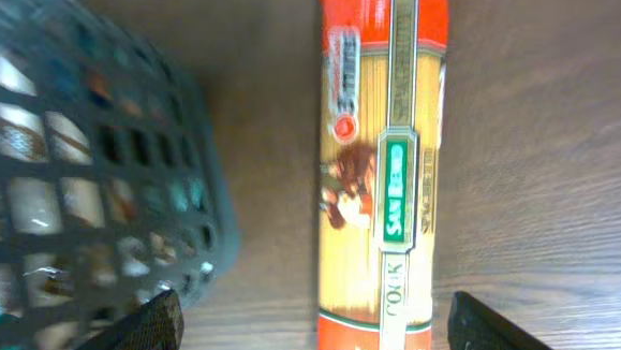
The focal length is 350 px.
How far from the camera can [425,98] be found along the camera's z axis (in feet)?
0.706

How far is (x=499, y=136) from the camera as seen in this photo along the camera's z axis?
23.0 cm

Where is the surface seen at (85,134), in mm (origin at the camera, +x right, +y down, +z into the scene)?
(-128, -23, 198)

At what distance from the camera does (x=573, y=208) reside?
0.212m

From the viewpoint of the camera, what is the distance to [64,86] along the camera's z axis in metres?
0.196

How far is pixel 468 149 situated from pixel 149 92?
0.774ft

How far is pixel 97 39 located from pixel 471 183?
271mm

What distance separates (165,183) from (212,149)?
0.267 ft

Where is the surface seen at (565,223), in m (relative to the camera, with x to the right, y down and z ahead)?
(0.161, 0.031, 0.214)

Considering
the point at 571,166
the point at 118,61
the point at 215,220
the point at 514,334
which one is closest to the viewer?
the point at 514,334

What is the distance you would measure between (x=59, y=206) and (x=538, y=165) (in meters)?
0.276

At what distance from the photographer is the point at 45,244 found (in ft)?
0.529

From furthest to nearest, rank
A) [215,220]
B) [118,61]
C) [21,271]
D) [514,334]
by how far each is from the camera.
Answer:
[215,220]
[118,61]
[21,271]
[514,334]

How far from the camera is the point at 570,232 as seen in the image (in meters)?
0.213

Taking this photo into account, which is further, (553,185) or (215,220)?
(215,220)

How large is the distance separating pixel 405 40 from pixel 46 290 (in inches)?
9.02

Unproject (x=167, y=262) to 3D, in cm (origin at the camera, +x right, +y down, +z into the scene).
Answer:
(-9.4, 5.7, 22.8)

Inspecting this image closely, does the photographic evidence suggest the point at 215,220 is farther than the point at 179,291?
Yes

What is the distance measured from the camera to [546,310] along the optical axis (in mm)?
219

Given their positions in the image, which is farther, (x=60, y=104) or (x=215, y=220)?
(x=215, y=220)

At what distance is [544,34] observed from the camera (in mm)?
219

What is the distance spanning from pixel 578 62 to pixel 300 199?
0.697 feet

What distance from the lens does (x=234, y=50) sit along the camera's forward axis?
0.323 metres
